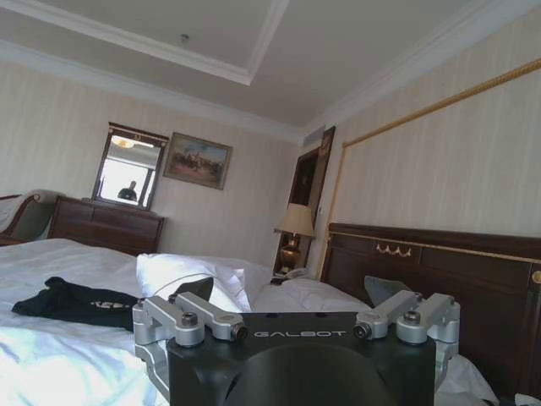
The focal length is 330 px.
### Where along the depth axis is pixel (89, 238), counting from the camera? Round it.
~3.6 m

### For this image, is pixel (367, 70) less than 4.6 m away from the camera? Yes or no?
yes

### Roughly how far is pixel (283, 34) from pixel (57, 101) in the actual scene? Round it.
~3.0 m

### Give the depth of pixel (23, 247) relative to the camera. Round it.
~1.8 m

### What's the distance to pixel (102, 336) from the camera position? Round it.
~0.9 m

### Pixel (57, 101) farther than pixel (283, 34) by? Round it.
~1.4 m

